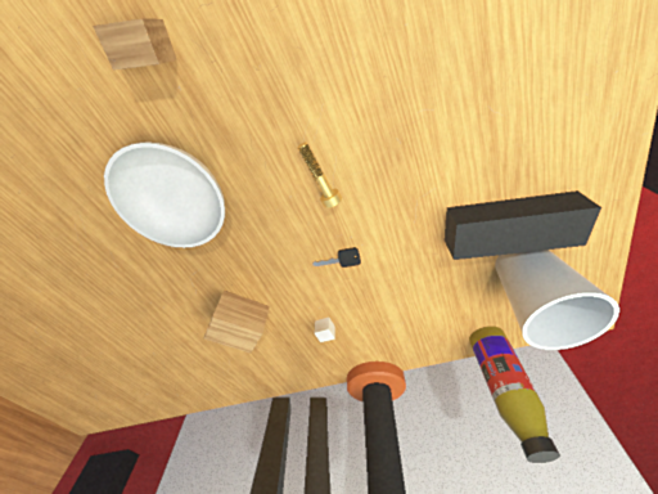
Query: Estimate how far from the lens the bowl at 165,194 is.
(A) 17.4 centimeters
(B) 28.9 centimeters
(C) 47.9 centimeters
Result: B
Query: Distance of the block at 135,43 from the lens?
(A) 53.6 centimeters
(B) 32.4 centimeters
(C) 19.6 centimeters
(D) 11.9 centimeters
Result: C
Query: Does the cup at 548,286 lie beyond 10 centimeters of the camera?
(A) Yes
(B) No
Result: A
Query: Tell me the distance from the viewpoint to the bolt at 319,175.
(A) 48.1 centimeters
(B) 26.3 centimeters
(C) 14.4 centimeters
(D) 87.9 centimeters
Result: B
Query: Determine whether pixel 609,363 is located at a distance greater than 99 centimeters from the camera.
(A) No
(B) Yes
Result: B
